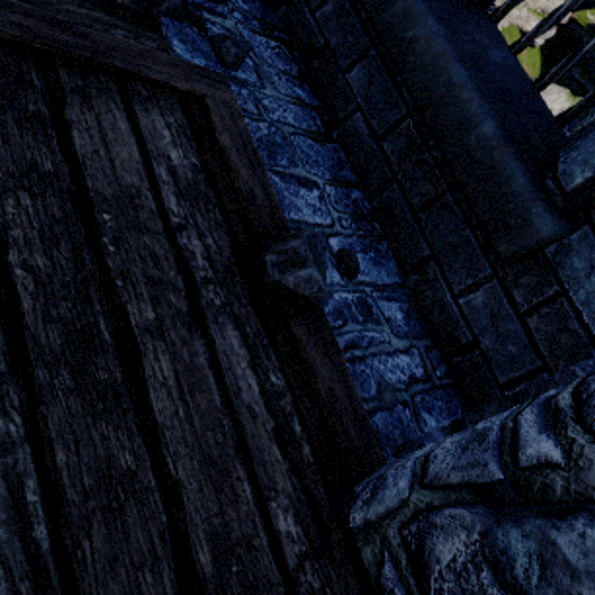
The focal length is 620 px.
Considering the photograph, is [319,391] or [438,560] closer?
[438,560]

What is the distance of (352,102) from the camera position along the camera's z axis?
128 inches

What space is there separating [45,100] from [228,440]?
117 centimetres

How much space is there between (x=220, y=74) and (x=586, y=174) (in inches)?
61.9

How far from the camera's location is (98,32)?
2199 mm

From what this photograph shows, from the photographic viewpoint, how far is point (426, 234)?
2.98 metres

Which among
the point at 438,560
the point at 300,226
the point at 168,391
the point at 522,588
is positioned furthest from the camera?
the point at 300,226

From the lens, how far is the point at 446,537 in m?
1.55

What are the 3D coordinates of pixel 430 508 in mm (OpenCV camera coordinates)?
(334, 518, 1574)

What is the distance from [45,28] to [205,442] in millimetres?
1433

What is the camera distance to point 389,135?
3.11 meters

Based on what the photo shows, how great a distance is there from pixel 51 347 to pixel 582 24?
1921 inches

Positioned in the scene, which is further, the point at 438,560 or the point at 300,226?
the point at 300,226

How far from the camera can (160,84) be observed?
2333mm

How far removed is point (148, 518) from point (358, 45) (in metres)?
2.62

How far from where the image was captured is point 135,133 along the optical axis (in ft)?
6.98

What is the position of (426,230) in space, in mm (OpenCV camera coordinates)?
(633, -333, 2982)

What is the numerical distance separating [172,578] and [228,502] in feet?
0.81

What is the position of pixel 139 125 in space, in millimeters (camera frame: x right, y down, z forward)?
(-554, -612, 2175)

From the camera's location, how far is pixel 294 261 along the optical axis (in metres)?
2.14

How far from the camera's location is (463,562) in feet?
4.98

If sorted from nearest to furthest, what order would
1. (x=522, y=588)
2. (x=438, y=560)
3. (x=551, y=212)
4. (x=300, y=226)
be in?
(x=522, y=588) → (x=438, y=560) → (x=551, y=212) → (x=300, y=226)
